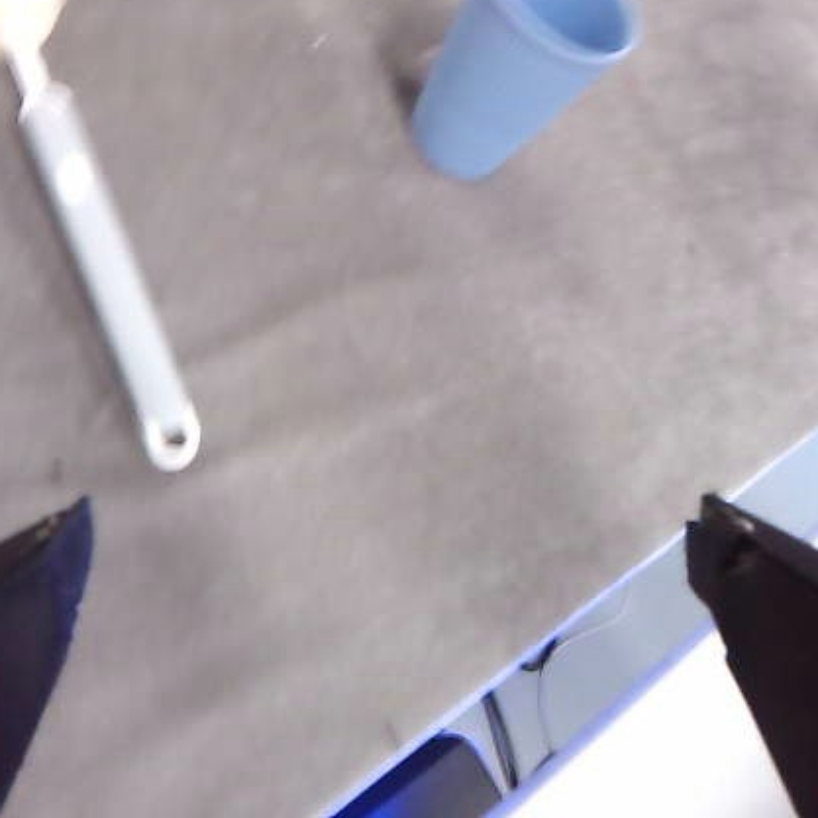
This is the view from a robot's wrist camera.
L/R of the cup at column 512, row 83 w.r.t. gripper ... Right.
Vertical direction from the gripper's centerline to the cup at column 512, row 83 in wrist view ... Up.
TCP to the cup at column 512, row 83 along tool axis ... 0.31 meters.
